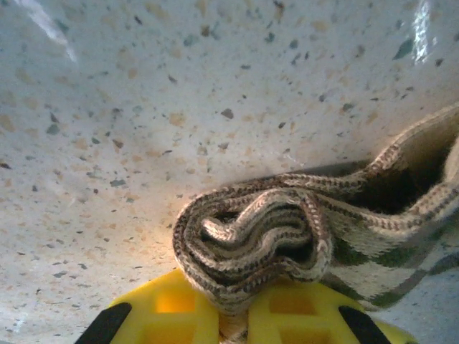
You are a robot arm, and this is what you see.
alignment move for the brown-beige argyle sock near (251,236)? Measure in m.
0.005 meters right, then 0.024 meters up

